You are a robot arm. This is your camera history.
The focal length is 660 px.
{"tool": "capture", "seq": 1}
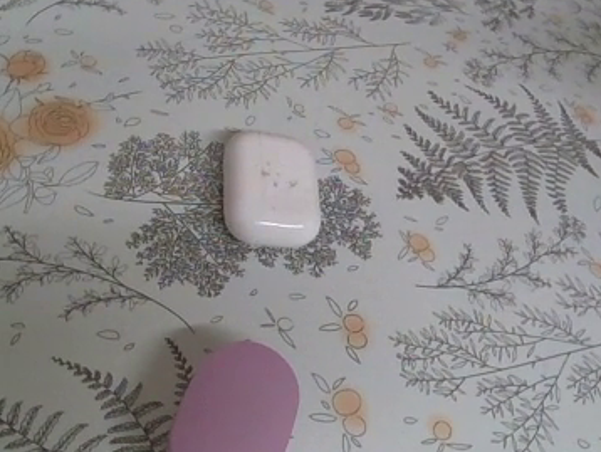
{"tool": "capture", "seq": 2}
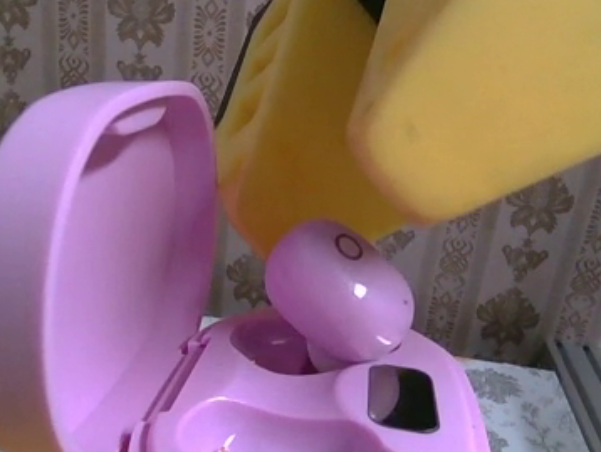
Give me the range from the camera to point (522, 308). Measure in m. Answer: around 0.709 m
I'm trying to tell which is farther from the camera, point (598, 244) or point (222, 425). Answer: point (598, 244)
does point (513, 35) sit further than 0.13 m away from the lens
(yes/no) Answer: no
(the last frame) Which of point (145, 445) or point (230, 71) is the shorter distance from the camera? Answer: point (145, 445)
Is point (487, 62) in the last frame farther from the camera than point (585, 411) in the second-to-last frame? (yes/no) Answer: no
